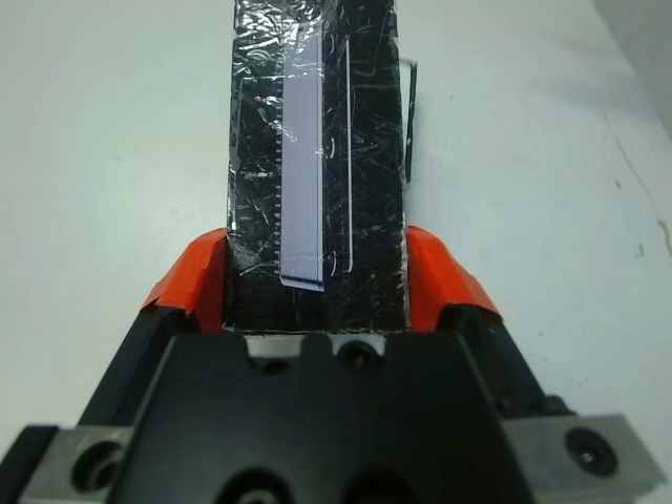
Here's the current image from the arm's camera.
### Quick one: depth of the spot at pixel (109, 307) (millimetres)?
Approx. 111 mm.

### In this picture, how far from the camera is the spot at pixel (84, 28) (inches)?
Approx. 7.7 in.

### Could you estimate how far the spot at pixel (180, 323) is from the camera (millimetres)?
Approx. 80 mm.

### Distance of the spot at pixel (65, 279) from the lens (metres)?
Approx. 0.113 m.

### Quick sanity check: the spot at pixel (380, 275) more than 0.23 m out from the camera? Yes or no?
No.

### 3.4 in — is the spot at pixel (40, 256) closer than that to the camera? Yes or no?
No.

